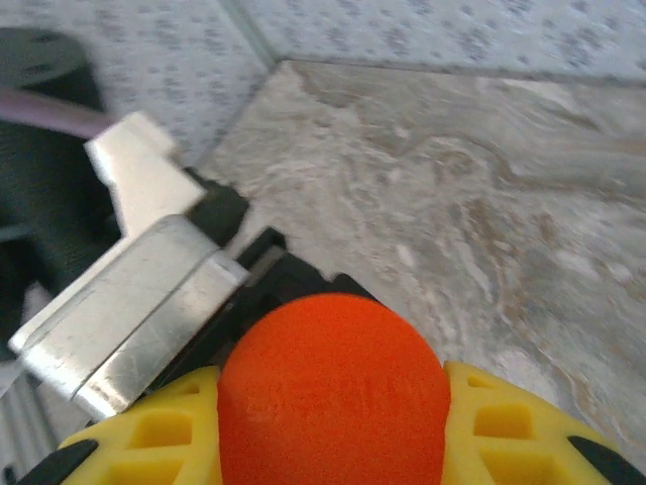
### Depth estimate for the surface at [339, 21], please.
~58.6 cm.

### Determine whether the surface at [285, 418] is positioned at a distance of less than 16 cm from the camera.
Yes.

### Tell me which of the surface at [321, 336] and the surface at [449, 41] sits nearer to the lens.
The surface at [321, 336].

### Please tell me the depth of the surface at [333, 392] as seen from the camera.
~7.5 cm.

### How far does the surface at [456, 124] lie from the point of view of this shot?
~47.5 cm.

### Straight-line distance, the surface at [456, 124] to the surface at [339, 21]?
~25.8 cm.

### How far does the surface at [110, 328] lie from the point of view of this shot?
~7.4 cm.

